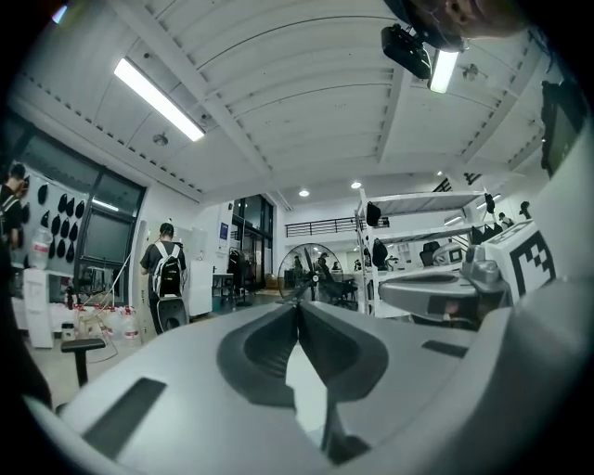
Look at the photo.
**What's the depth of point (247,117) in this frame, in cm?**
In this image, the depth of point (247,117) is roughly 138 centimetres.

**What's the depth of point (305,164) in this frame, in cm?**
In this image, the depth of point (305,164) is roughly 235 centimetres.

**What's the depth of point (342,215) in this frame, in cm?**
In this image, the depth of point (342,215) is roughly 698 centimetres.

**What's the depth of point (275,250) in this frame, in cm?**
In this image, the depth of point (275,250) is roughly 695 centimetres.

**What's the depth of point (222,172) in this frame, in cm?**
In this image, the depth of point (222,172) is roughly 235 centimetres.

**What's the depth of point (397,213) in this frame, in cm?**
In this image, the depth of point (397,213) is roughly 183 centimetres.

